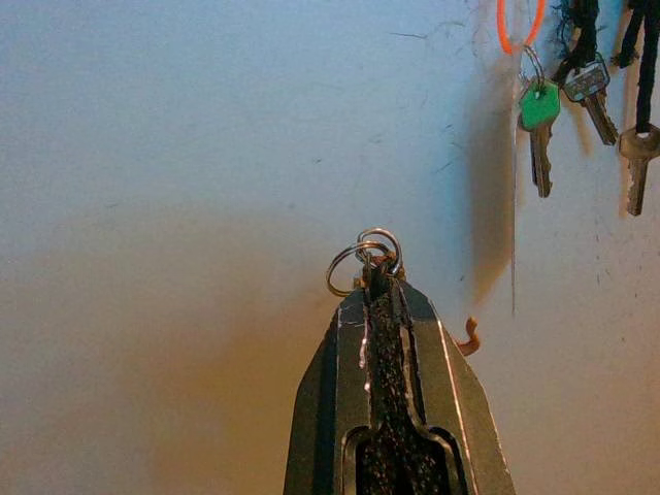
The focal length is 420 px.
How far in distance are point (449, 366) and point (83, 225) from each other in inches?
3.88

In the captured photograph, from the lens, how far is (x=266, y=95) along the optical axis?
0.13 metres

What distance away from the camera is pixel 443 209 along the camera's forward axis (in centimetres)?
16.8

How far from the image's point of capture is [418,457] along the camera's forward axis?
6.4 centimetres

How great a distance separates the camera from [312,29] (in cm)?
12.9

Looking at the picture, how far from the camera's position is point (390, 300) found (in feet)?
0.30

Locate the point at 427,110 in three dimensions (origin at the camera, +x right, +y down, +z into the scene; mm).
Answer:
(36, -51, 157)

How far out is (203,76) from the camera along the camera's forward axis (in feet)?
0.38

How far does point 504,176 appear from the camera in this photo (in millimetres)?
178

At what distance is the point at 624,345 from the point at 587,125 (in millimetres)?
147

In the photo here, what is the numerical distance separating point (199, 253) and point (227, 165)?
2.8cm

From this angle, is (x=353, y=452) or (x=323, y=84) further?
(x=323, y=84)

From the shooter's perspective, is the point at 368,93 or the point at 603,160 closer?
the point at 368,93

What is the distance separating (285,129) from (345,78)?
0.03m

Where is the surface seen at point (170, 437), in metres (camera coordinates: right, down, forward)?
(-0.051, 0.060, 0.132)

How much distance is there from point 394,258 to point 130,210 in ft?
0.24

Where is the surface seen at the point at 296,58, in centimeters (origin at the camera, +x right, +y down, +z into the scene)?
(-1.1, -5.8, 12.8)

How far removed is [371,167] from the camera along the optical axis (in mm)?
148

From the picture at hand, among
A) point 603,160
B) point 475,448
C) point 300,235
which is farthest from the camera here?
point 603,160

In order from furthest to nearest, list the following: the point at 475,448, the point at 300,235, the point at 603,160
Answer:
the point at 603,160 → the point at 300,235 → the point at 475,448

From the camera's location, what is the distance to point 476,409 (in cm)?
6.8

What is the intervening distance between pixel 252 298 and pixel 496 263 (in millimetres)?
114

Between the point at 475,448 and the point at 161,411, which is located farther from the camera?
the point at 161,411
